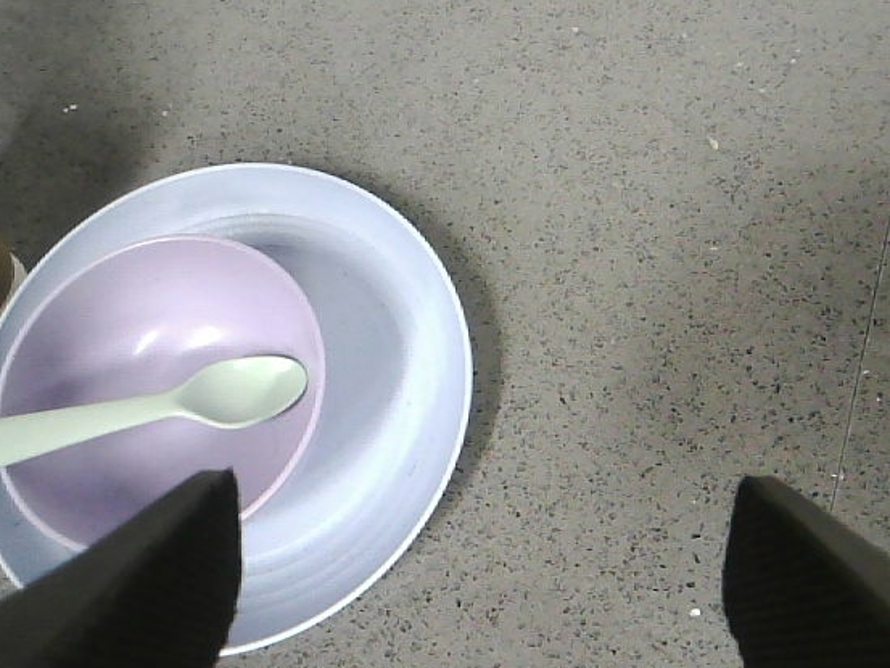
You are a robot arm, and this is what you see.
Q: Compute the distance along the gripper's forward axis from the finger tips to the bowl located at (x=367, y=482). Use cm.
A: 20.4 centimetres
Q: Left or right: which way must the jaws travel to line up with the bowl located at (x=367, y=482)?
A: Left
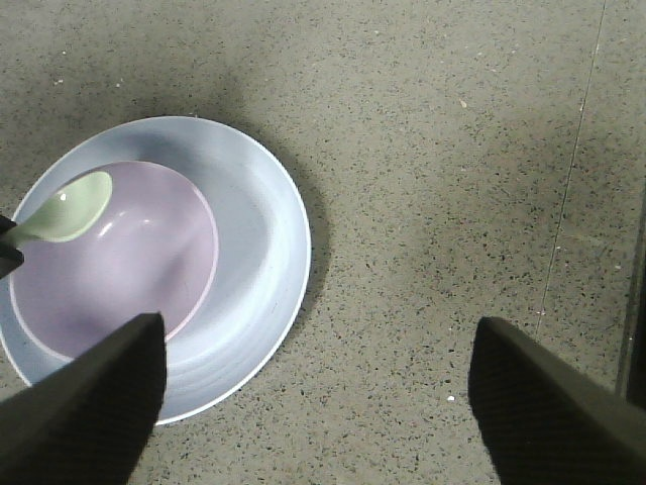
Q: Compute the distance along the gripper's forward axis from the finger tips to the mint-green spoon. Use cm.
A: 18.3 centimetres
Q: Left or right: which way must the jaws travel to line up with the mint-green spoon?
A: Left
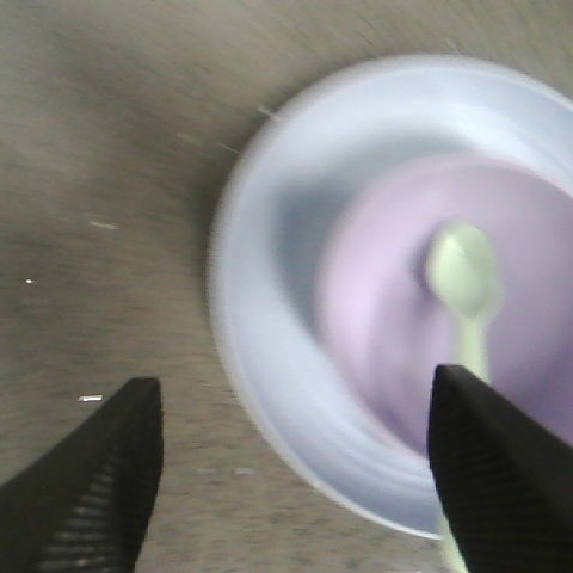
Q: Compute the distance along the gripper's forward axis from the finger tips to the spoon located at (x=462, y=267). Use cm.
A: 17.0 centimetres
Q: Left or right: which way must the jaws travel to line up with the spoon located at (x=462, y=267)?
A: Right
